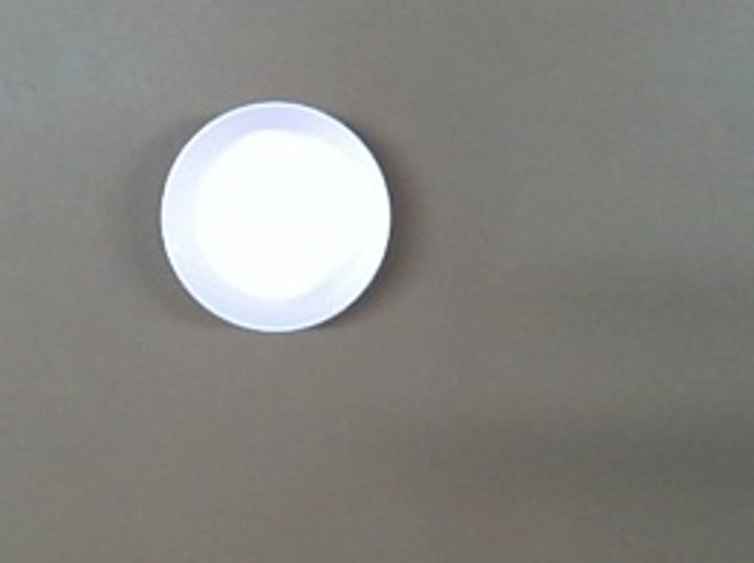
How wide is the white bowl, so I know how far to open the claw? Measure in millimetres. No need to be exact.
125

